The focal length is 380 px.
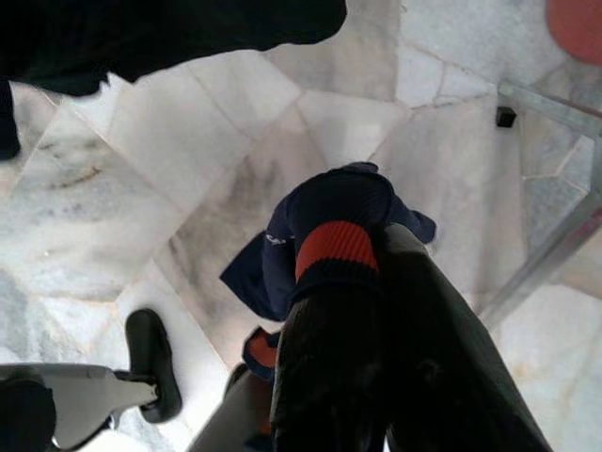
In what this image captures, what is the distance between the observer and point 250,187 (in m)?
0.668

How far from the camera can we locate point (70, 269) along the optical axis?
0.707 meters

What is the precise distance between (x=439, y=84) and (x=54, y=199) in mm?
734

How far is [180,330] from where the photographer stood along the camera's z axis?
2.201 feet

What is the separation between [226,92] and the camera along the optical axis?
68.2cm

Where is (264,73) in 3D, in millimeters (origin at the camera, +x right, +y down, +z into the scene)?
(-66, -261, 674)

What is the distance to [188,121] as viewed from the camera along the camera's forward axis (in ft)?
2.260

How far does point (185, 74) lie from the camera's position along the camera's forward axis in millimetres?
693

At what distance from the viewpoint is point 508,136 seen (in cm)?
62.4

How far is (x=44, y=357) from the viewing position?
707 millimetres

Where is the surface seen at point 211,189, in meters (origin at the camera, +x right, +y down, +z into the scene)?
(-0.161, -0.056, 0.677)

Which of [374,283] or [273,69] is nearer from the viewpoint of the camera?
[374,283]

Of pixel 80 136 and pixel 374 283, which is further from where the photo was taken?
pixel 80 136

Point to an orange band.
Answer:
(334, 232)

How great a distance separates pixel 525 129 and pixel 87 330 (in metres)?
0.841

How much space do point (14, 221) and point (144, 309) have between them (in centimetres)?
31.9

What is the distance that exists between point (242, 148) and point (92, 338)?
44.3cm
